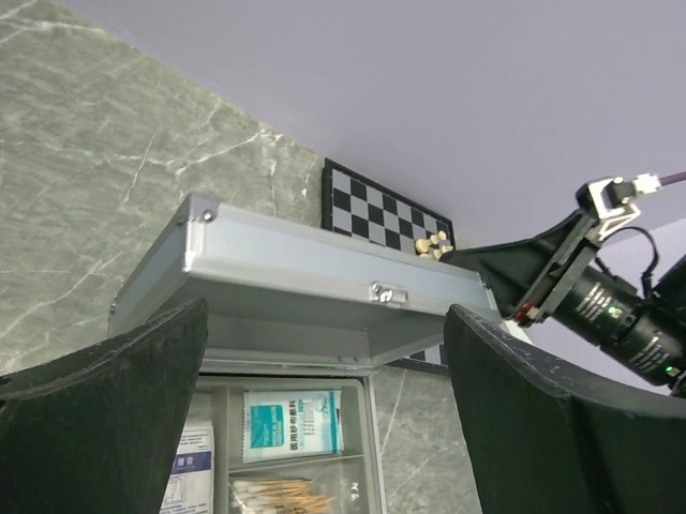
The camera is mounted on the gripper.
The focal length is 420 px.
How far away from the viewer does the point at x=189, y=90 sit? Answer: ~22.6 inches
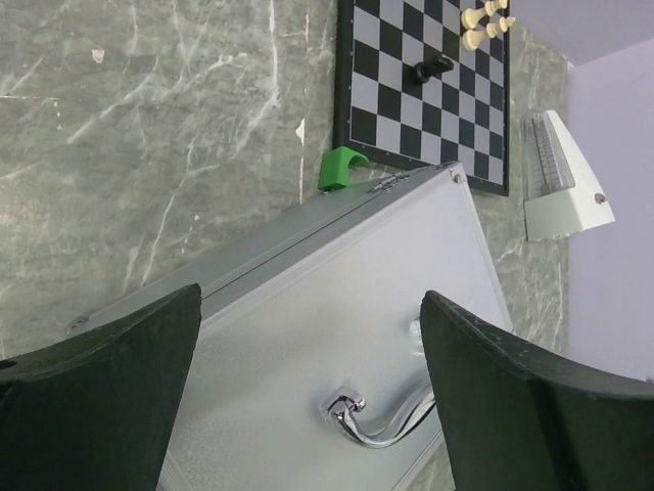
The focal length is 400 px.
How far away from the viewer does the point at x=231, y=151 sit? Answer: ~13.7 inches
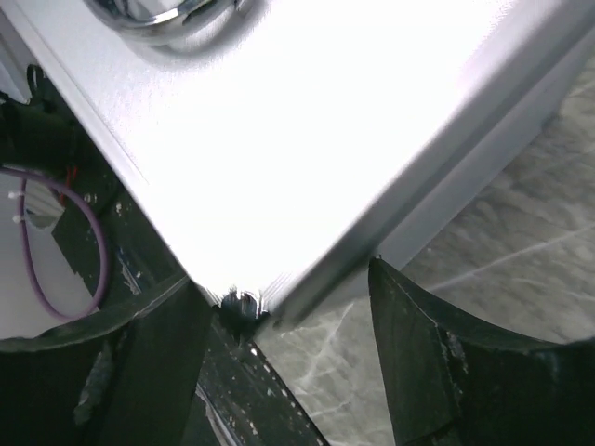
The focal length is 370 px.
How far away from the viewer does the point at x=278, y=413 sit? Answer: ~10.8 inches
